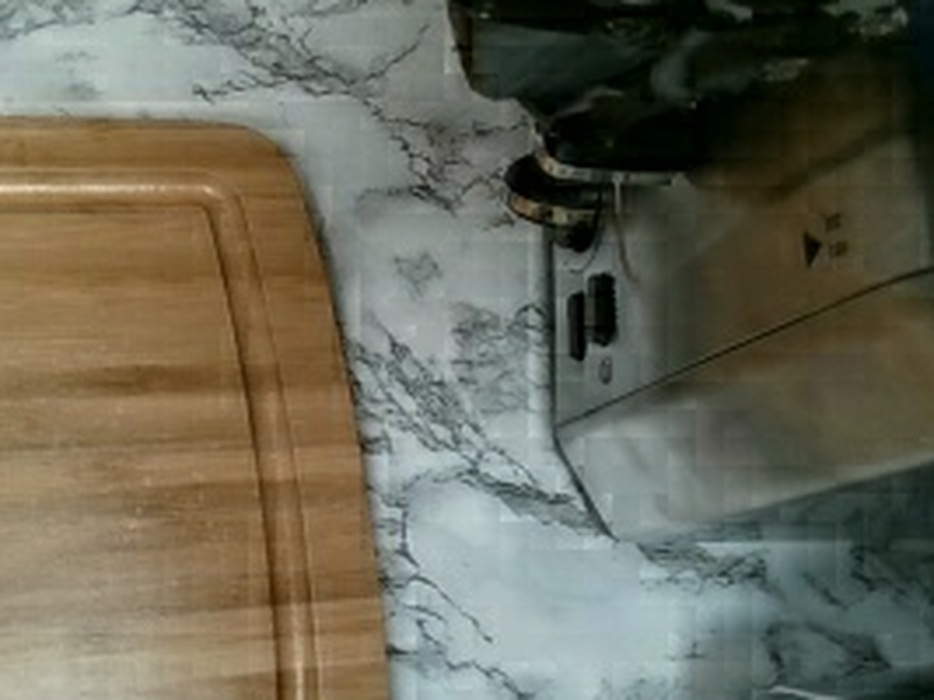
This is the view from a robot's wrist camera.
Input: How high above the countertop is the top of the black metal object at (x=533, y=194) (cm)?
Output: 6.4
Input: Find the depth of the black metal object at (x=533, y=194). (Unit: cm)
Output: 24.6
